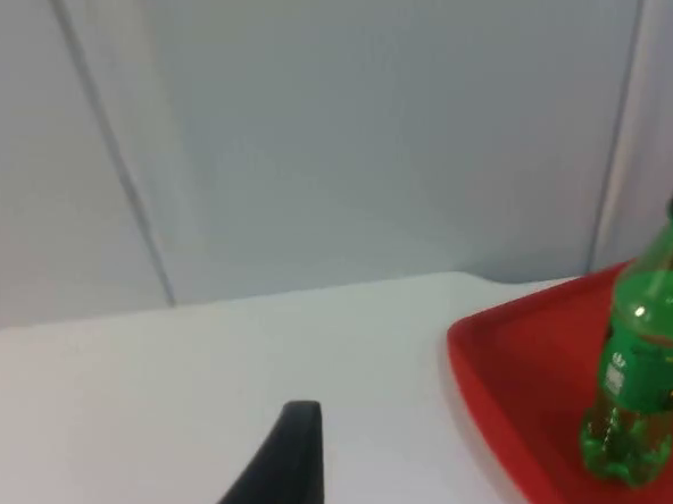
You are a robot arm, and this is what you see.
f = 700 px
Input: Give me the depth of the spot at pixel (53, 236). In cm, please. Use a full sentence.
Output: In camera coordinates, the spot at pixel (53, 236) has a depth of 57.5 centimetres.
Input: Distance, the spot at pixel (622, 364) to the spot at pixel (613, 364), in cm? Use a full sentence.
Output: The direct distance between the spot at pixel (622, 364) and the spot at pixel (613, 364) works out to 0.8 centimetres.
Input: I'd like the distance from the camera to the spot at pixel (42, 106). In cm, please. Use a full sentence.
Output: The spot at pixel (42, 106) has a depth from the camera of 49.1 centimetres.
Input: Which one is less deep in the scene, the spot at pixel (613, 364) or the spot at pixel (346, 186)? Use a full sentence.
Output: Between the spot at pixel (613, 364) and the spot at pixel (346, 186), the one closer to the camera is the spot at pixel (613, 364).
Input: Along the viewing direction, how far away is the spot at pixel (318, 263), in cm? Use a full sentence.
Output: The depth at the spot at pixel (318, 263) is 63.2 centimetres.
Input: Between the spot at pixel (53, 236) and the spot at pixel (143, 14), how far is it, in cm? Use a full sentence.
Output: Going straight from the spot at pixel (143, 14) to the spot at pixel (53, 236) covers 21.6 centimetres.
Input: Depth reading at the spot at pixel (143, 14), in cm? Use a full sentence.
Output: From the lens, the spot at pixel (143, 14) is about 45.0 centimetres away.
